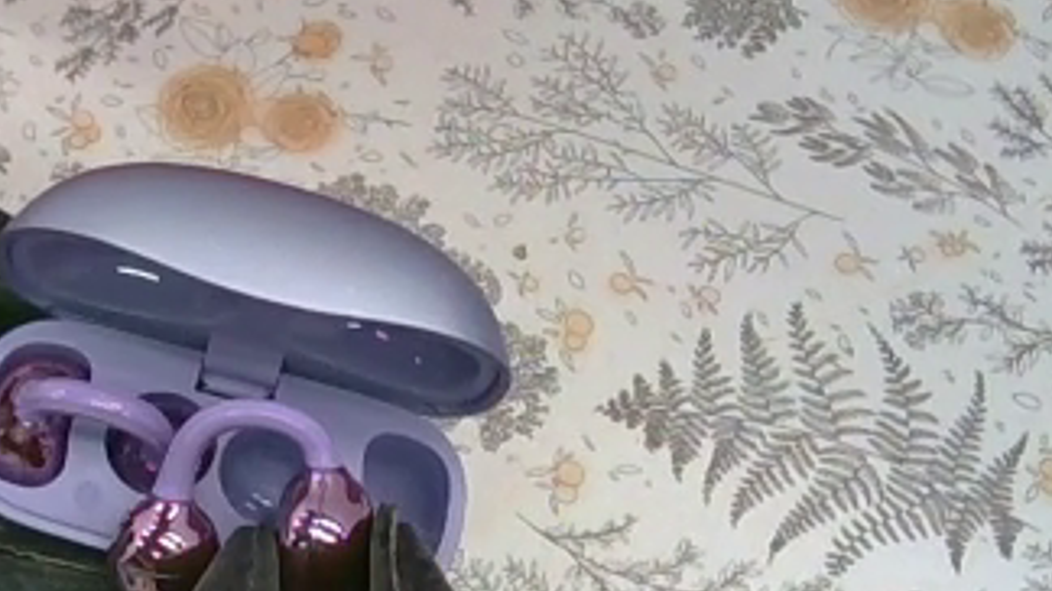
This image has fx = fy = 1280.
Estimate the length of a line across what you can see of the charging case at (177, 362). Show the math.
Actual size ≈ 5.4 cm
Edge pixels: (17, 328), (439, 418)
Size in the image = √((439 − 17)² + (418 − 328)²) = 431 px
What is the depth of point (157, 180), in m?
0.14
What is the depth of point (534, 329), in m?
0.50
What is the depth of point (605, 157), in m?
0.52
